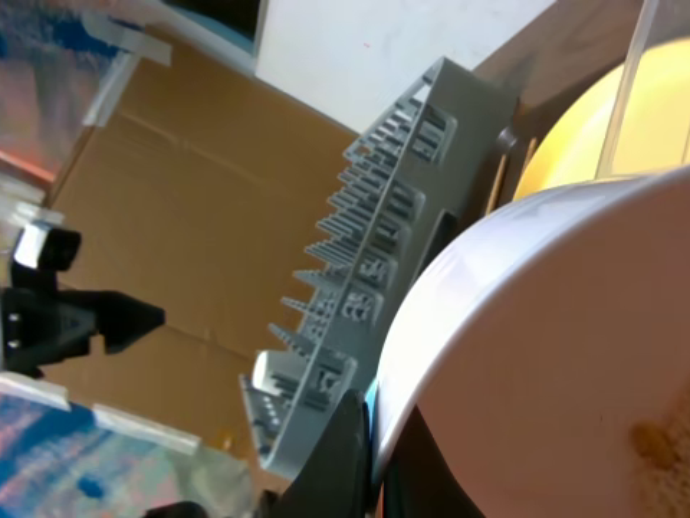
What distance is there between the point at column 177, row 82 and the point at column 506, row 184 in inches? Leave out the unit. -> 35
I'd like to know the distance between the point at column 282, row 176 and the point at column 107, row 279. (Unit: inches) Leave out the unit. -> 17
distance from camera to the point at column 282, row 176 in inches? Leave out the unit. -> 44
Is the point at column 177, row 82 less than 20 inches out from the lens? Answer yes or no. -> No.
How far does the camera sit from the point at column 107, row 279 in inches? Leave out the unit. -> 40
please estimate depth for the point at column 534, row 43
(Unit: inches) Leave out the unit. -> 22
